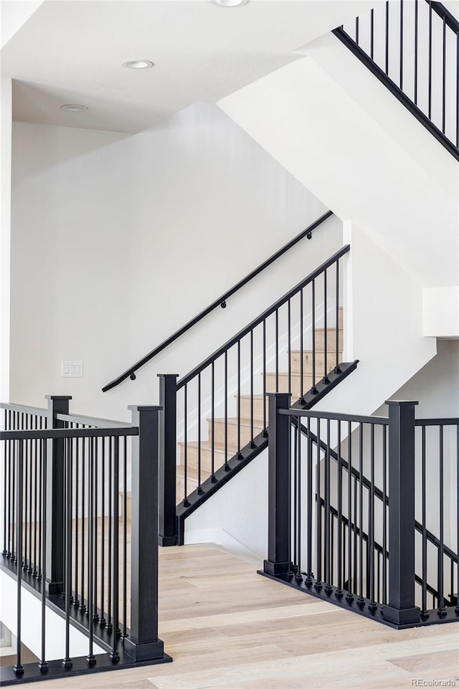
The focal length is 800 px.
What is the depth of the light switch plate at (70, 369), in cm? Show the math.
Endpoints: (60, 369), (83, 369)
Physical size: about 16.6 cm
Size in pixels = 83 - 60 = 23 px
Depth = focal length * physical size / size in pixels = 800 * 16.6 / 23 = 577.4 cm
